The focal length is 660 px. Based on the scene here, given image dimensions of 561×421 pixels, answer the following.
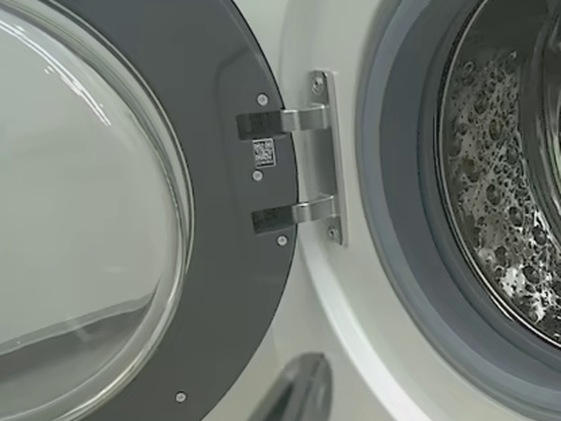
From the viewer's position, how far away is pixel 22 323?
47.5 centimetres

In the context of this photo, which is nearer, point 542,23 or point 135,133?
point 135,133

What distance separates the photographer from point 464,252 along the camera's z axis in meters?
0.557

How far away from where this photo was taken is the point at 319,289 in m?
0.596

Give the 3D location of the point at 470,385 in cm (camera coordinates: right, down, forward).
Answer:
(14.5, 13.2, 48.6)

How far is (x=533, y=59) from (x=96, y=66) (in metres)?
0.545

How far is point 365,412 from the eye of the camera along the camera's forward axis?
57.6 cm

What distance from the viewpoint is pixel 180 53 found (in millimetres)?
500

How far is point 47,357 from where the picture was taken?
1.587ft

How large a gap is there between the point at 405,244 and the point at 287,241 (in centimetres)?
10.2

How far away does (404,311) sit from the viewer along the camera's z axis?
1.726 ft

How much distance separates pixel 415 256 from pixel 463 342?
79 mm

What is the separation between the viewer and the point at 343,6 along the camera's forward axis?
524 mm

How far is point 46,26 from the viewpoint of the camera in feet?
1.509

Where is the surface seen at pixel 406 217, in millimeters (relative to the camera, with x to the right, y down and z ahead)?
(100, 3, 533)

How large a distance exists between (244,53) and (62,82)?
12.6 centimetres

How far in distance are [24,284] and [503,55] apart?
1.829ft

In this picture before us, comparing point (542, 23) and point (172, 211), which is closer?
point (172, 211)

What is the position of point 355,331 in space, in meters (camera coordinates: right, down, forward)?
(0.065, 0.105, 0.584)
